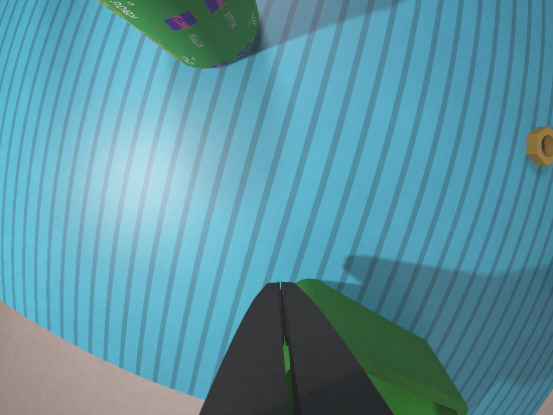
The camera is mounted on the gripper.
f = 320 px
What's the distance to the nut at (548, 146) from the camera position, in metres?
0.184
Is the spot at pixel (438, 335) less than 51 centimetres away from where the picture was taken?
Yes.
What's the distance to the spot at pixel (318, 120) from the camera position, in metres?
0.198
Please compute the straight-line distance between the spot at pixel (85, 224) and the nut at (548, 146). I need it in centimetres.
36.2
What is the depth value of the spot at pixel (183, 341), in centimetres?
23.0
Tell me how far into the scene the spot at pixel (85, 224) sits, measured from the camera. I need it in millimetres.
219
